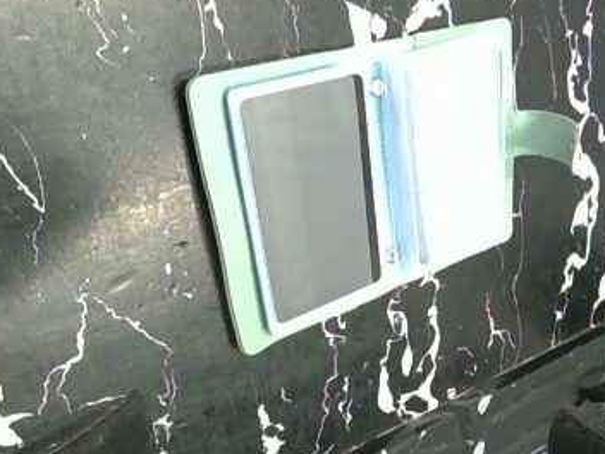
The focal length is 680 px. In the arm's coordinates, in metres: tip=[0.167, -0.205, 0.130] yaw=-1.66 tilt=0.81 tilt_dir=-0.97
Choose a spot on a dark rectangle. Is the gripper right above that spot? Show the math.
Dark rectangle: at (306, 150)
Going straight down, the gripper lands at: (141, 277)
Offset right in the picture ≈ 0.063 m
Offset up in the picture ≈ 0.039 m
Picture right, in the arm's axes = (cos(yaw), sin(yaw)) = (cos(-1.66), sin(-1.66)) = (-0.089, -0.996)
Picture up, in the arm's axes = (-sin(yaw), cos(yaw)) = (0.996, -0.089)
Move = offset right * picture right + offset up * picture up = 0.063 * (-0.089, -0.996) + 0.039 * (0.996, -0.089) = (0.033, -0.066) m
Goal = tip + move = (0.167, -0.205) + (0.033, -0.066) = (0.200, -0.271) m
Length of the move = sqrt(0.033^2 + (-0.066)^2) = 0.074 m
Lined up (within 0.02 m)? 0.074 >= 0.02, so no
